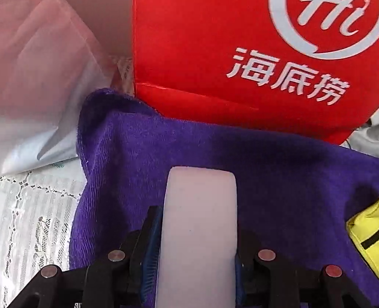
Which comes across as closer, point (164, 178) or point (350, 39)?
point (350, 39)

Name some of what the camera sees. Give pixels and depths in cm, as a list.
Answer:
- red paper bag [231, 10]: 10.5 cm
- purple towel [286, 180]: 19.9 cm

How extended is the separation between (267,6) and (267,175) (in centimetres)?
14.2

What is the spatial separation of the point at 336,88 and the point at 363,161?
11.8 centimetres

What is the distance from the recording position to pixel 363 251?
16.5 cm

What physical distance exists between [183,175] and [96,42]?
0.122m

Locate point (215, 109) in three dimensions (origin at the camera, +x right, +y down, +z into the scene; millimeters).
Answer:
(21, -36, 179)

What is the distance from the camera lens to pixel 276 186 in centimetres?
19.5

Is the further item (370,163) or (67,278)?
(370,163)

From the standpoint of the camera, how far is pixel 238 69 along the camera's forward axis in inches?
5.60

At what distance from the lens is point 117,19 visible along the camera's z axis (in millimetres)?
181

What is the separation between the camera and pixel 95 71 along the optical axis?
153 millimetres

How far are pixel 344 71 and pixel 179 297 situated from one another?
0.173m

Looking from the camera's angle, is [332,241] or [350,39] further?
[332,241]

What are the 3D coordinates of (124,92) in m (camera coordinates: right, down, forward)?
(-0.050, -0.047, 0.163)

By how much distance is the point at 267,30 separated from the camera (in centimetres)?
11.3

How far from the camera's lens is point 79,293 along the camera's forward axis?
6.3 cm

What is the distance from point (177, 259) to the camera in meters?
0.089
